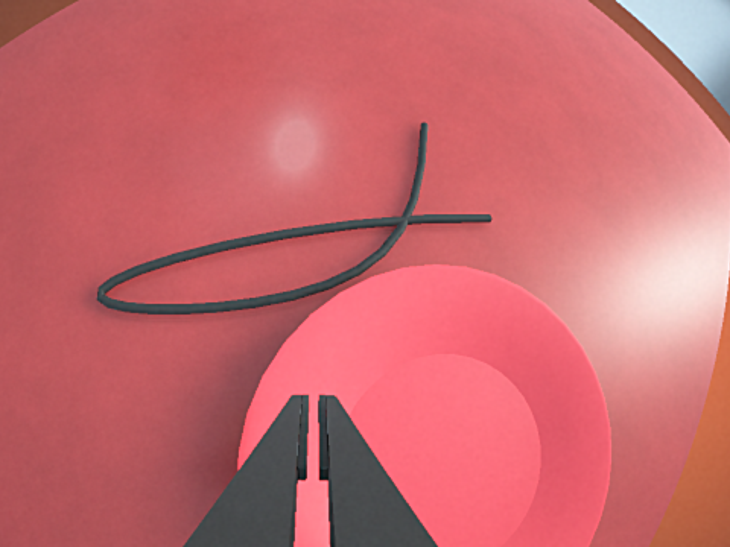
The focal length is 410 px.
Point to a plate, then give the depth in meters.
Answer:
[452,407], 0.210 meters

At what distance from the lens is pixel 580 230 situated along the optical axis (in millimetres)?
287

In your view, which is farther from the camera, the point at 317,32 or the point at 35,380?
the point at 317,32

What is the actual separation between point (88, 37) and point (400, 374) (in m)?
0.349

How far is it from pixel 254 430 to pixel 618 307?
26.3 cm

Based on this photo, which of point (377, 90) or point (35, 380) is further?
point (377, 90)

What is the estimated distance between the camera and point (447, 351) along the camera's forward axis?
0.723 ft

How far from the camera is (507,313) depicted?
8.92 inches

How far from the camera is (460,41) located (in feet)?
1.115

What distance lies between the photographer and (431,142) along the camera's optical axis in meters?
0.279

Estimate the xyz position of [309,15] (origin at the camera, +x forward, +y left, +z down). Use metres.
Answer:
(0.306, 0.043, -0.221)

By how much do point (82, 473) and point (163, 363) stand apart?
0.073 metres

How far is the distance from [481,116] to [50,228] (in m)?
0.313

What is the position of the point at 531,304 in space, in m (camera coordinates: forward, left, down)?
(0.228, -0.097, 0.018)

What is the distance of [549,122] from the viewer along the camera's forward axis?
0.327 metres

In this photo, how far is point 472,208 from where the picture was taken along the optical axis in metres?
0.266

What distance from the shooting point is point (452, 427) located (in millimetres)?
206
